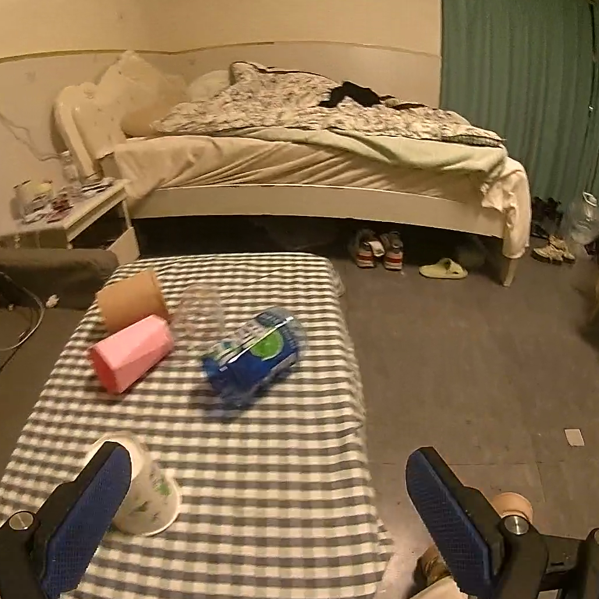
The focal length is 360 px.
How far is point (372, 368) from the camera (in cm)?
111.9
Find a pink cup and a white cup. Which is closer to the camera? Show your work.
Pink cup: pixel (132, 351), depth ≈ 38.7 cm
White cup: pixel (148, 509), depth ≈ 26.1 cm
Compare the depths: 26.1 < 38.7
Closer: white cup
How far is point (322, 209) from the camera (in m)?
1.400
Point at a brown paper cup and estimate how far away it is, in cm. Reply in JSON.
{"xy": [135, 298], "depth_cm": 43.7}
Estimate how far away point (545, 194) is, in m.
2.313
